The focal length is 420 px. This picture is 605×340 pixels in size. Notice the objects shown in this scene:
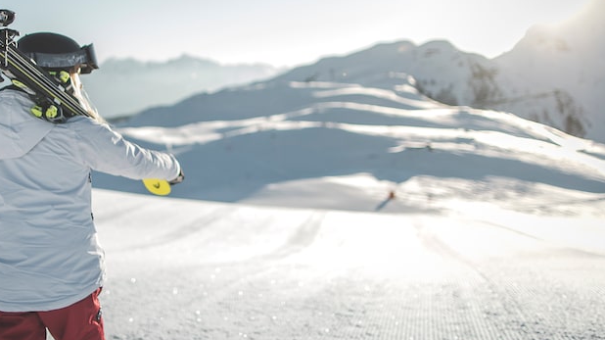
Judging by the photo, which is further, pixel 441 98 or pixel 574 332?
pixel 441 98

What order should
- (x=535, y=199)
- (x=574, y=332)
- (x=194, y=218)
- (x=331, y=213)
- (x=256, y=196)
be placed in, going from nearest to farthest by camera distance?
(x=574, y=332), (x=194, y=218), (x=331, y=213), (x=256, y=196), (x=535, y=199)

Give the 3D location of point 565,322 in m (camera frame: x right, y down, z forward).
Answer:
(1.84, 1.08, 3.29)

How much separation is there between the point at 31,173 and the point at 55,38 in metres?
0.73

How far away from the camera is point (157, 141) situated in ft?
88.1

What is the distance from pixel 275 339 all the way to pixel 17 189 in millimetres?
2184

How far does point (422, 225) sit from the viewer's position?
931 centimetres

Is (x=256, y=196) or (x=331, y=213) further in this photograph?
(x=256, y=196)

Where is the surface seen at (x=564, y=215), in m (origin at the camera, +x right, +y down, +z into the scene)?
(10.95, 1.84, 19.39)

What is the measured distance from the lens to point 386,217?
35.1ft

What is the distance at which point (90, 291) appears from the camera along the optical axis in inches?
77.5

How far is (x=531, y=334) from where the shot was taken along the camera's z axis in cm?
317

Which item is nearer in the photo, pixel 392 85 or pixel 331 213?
pixel 331 213

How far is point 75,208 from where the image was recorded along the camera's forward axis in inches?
75.9

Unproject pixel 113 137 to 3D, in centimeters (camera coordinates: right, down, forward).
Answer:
(-94, -16, 197)

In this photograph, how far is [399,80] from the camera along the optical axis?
58727 millimetres

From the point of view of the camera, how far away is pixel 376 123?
35.6 meters

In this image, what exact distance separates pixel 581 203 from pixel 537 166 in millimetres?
5515

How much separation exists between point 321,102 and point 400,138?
47.3 ft

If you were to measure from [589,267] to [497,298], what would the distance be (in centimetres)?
159

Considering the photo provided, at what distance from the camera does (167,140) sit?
28.0 m

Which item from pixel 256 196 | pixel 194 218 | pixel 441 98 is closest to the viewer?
pixel 194 218

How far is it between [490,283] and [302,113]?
34.0m
